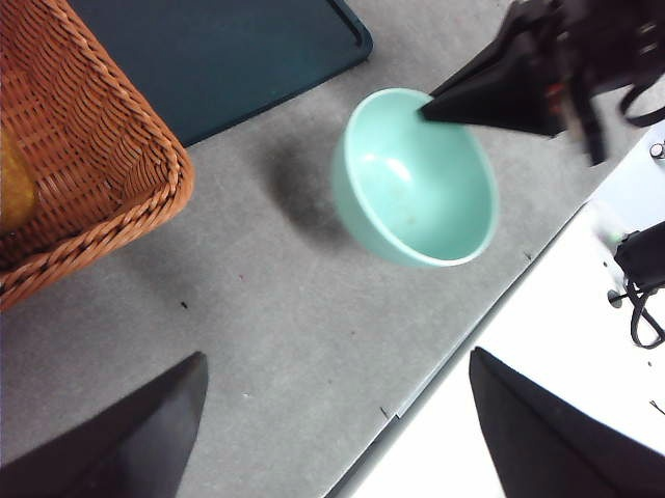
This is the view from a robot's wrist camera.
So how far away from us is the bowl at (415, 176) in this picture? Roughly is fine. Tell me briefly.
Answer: The depth is 37 centimeters.
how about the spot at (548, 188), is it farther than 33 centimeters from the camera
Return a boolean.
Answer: true
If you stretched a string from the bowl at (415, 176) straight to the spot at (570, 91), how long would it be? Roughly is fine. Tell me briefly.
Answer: Close to 13 centimeters.
